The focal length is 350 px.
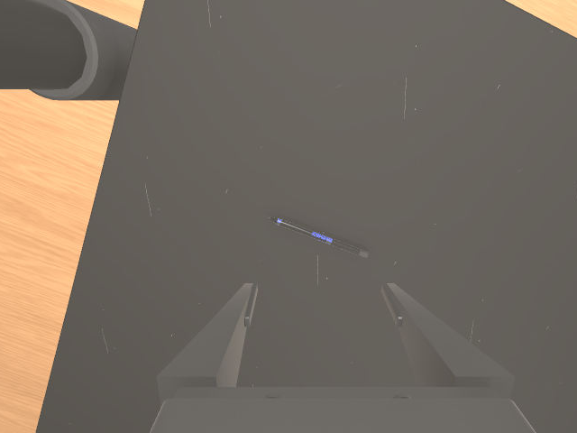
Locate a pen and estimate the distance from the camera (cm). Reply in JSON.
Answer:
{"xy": [320, 237], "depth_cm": 37.8}

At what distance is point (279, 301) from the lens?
0.41m

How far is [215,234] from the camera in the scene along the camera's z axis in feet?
1.29

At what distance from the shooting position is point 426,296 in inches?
15.73

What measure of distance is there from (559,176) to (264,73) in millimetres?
316

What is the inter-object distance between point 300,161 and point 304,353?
0.24 meters

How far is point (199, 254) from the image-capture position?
0.40m

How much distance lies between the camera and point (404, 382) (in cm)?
44.0

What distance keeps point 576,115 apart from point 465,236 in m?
0.15

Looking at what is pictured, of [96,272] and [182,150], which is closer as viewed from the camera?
[182,150]

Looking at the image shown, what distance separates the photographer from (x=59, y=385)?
477 millimetres

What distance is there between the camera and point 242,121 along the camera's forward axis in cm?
35.1

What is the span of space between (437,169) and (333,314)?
20.4 cm

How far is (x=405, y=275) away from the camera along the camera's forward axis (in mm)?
393

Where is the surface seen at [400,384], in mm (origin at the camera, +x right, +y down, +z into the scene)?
(145, 216, 442)

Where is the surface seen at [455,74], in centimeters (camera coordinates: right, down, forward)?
(15.9, -13.5, 32.4)

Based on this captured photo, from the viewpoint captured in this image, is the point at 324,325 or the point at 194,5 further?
the point at 324,325

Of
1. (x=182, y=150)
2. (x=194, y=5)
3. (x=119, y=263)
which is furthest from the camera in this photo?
(x=119, y=263)
